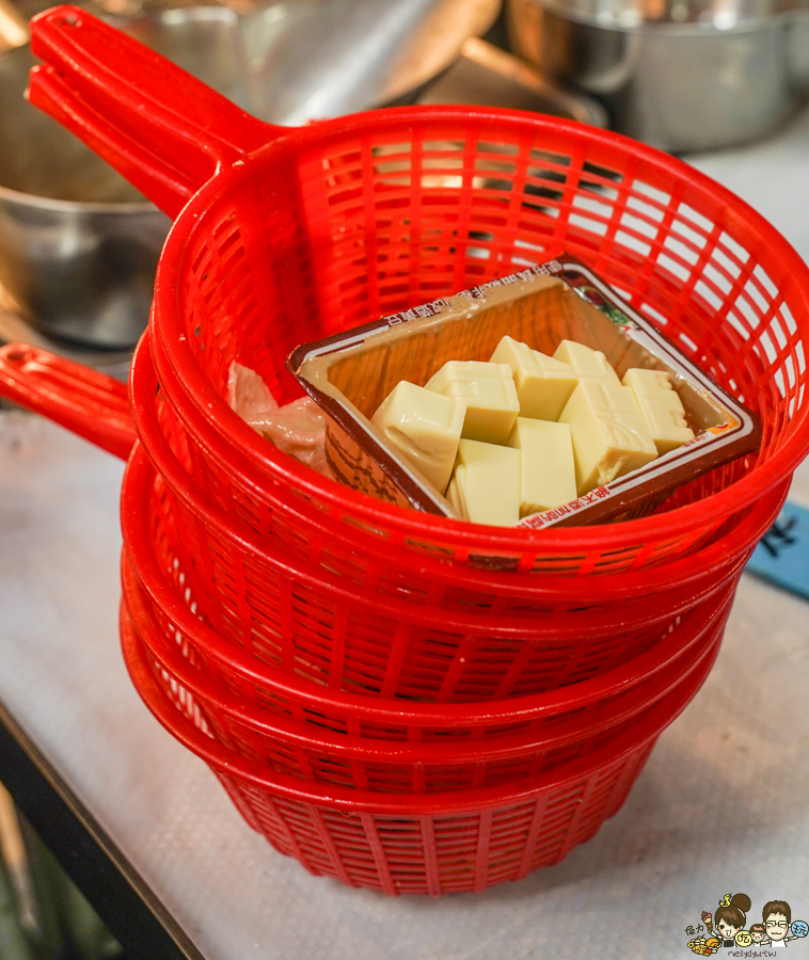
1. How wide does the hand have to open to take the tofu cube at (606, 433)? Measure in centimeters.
Approximately 2.8 centimetres
